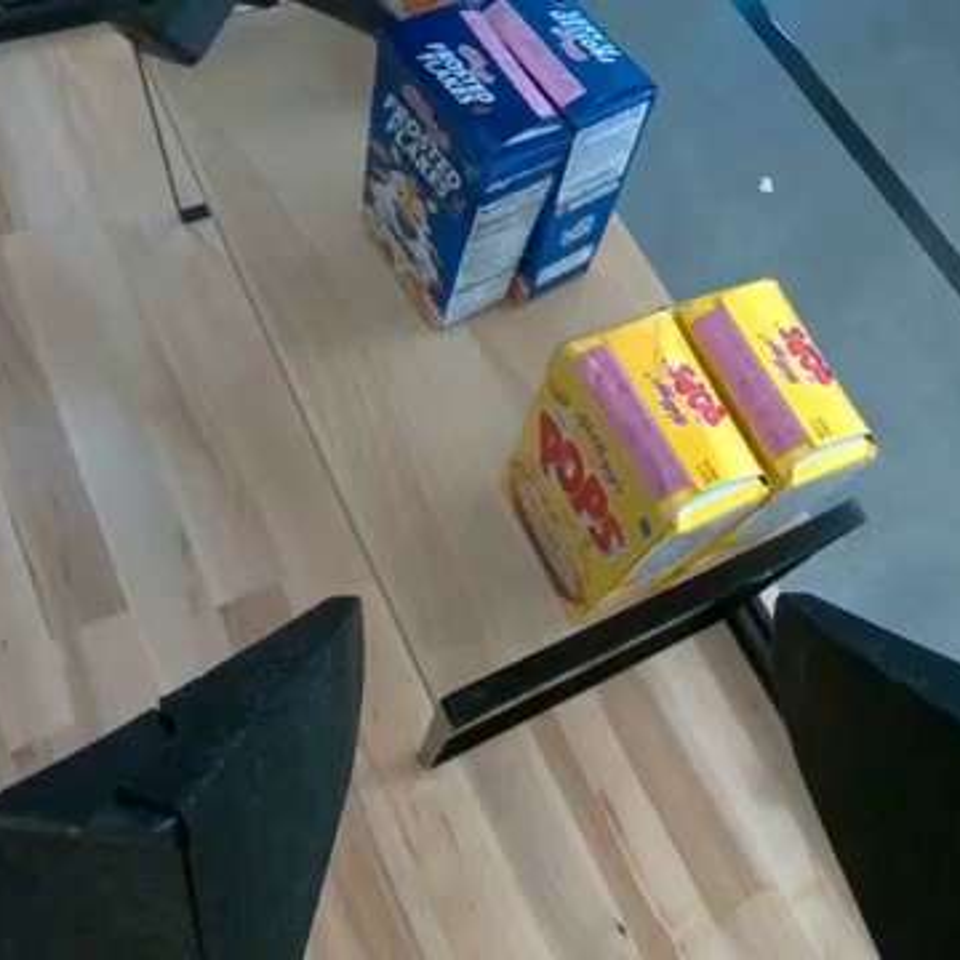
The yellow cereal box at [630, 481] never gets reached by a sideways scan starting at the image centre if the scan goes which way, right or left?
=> left
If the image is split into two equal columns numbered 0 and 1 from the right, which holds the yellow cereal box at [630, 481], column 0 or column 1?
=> column 0
